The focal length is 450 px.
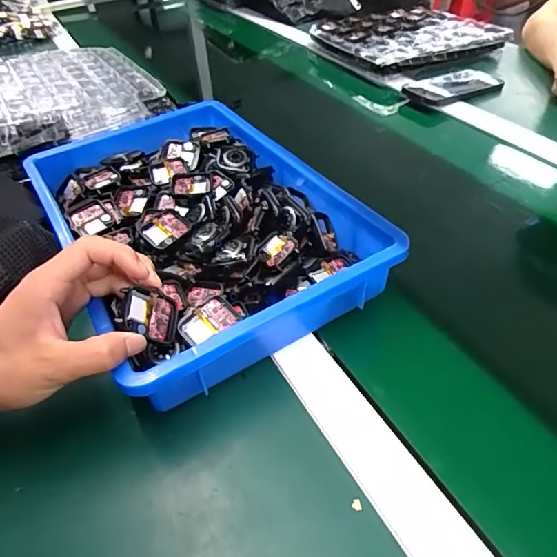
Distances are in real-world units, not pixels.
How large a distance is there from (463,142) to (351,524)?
0.536 m

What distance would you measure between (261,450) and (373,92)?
0.696m

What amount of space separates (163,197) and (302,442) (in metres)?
0.292

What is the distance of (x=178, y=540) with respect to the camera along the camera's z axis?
11.11 inches

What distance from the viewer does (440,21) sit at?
92.8cm

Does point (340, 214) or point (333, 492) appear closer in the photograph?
point (333, 492)

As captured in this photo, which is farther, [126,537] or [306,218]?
[306,218]

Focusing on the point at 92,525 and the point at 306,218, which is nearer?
the point at 92,525

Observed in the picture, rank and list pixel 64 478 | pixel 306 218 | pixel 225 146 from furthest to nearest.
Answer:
1. pixel 225 146
2. pixel 306 218
3. pixel 64 478

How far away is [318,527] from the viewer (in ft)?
0.921

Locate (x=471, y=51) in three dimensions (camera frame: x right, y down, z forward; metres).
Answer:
(0.354, -0.416, 0.832)

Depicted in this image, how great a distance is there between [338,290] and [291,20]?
95.7 centimetres

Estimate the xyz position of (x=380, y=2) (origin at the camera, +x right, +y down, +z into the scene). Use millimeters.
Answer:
(227, -612, 1006)

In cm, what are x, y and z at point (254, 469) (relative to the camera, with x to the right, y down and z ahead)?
(-1.7, 13.0, 30.9)

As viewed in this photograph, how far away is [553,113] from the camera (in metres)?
0.699

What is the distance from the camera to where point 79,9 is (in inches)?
49.85

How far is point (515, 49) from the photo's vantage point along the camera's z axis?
0.917 meters

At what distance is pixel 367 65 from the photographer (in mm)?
808

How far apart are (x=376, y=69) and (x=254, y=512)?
0.745 meters

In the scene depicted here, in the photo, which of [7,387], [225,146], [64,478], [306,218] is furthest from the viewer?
[225,146]

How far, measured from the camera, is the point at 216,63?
146.8 centimetres

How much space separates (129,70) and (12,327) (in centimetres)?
46.5

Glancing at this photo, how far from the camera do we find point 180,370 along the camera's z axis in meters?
0.301
